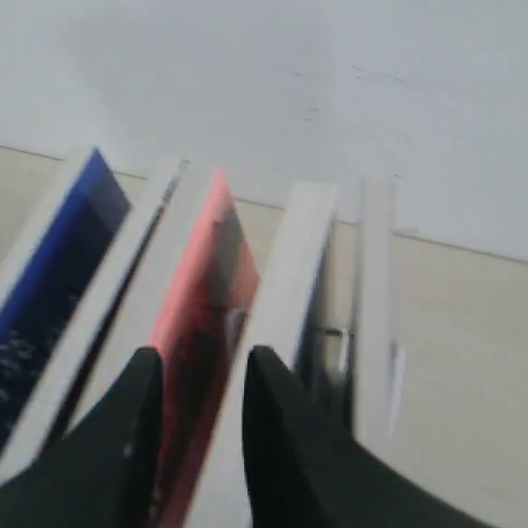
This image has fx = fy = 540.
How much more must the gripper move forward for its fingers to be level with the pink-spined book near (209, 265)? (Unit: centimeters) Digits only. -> 12.7
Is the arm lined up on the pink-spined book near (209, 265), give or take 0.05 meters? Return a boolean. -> True
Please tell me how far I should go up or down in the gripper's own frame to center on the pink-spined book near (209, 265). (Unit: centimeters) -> 2.5 down
